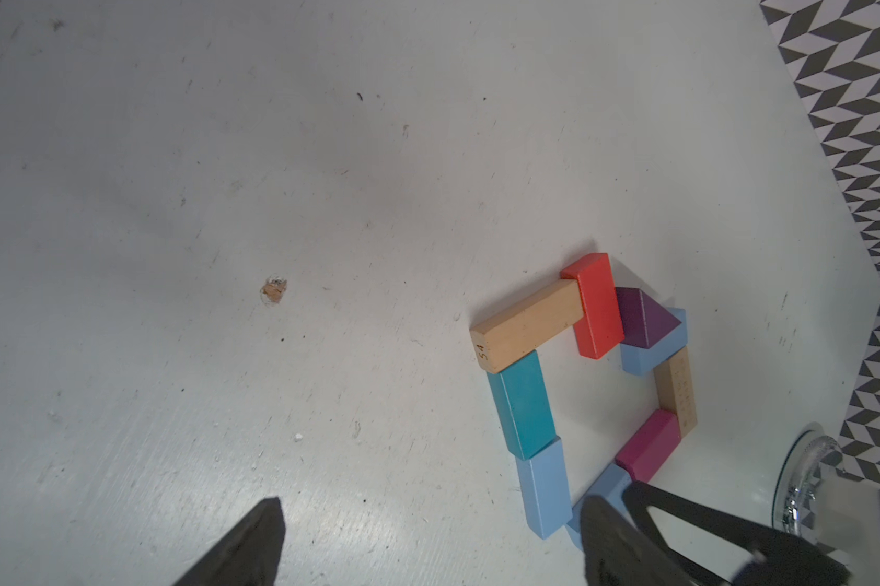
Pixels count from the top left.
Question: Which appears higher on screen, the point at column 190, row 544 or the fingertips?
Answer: the fingertips

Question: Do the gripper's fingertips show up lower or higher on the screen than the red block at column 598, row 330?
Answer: lower

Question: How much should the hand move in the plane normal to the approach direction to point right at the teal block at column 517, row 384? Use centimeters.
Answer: right: 7 centimeters and down: 5 centimeters

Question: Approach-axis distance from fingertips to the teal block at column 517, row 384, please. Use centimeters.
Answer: 11 centimeters

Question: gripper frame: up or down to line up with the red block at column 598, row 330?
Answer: down

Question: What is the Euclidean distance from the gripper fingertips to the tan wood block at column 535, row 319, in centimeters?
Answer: 15 centimeters

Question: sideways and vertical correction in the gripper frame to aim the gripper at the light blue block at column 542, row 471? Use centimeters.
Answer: right: 9 centimeters and down: 11 centimeters

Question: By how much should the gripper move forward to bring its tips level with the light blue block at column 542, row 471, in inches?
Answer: 4 inches

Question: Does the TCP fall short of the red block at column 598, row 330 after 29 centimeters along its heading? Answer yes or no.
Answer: no

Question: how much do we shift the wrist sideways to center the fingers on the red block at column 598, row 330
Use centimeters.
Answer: right: 13 centimeters

